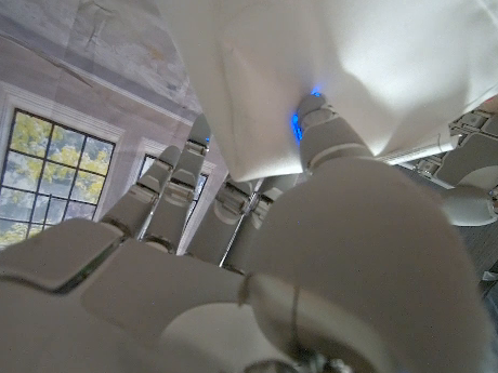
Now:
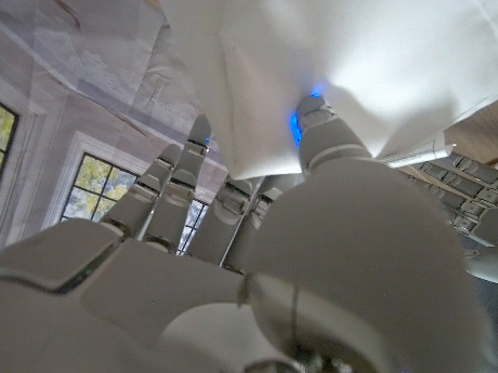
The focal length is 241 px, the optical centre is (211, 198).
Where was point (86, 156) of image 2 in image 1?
[17, 112]
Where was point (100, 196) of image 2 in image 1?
[44, 160]
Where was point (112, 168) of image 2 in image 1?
[53, 126]
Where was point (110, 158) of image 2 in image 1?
[50, 114]
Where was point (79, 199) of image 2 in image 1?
[19, 165]
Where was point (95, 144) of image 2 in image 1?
[27, 97]
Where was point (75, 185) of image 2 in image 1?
[10, 148]
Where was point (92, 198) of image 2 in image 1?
[35, 163]
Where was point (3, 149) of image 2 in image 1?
out of view
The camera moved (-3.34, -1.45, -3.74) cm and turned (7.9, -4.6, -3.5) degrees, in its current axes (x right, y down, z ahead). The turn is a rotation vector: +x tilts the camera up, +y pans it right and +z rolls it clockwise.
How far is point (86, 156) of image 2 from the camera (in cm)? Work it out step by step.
Same point in image 1: (17, 112)
Lens distortion: small, but non-square pixels can throw off triangulation
Depth by eye ≈ 48.3 cm
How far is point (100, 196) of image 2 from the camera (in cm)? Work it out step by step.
Same point in image 1: (44, 160)
Lens distortion: small
Corrected for the turn = (44, 160) rotated by (-7.9, 4.6, 3.5) degrees = (75, 186)
Shift in x = 75 - 100 = -25 px
Pixels from centre = 75 - 211 = -136 px
Depth = (focal length × move right - pixels from centre × move ahead) / shift = (241 × (-3.34) - (-136) × (-3.74)) / (-25) = (-804.94 - 508.64) / (-25) = -1313.58 / (-25) = 52.5 cm
